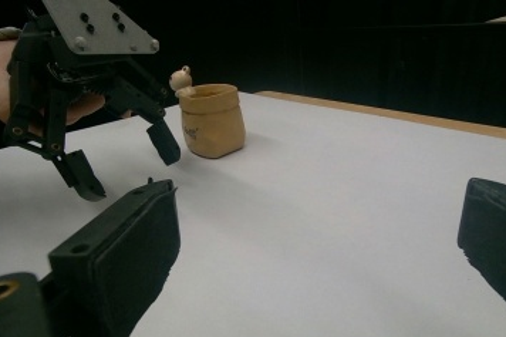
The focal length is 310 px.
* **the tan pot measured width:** 74 millimetres
